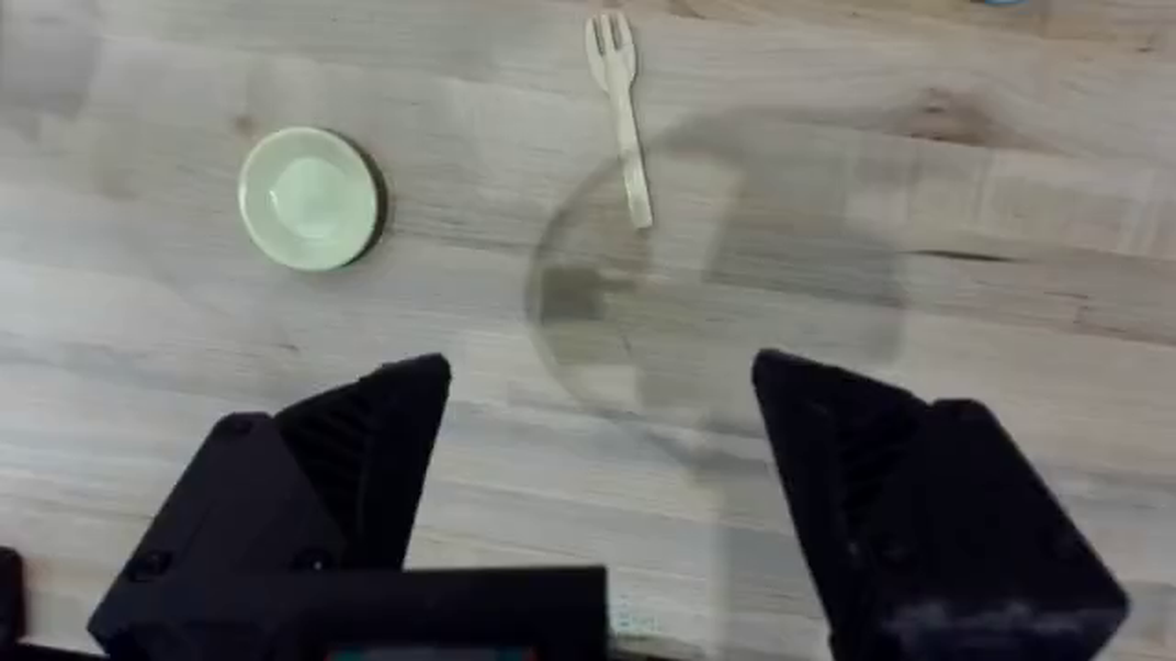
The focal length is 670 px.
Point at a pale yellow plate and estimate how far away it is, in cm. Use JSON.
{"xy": [307, 201], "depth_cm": 38.3}
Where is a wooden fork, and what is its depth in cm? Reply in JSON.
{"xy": [610, 46], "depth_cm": 35.4}
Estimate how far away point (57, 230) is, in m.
0.40
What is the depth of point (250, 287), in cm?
40.1
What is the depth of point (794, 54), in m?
0.35
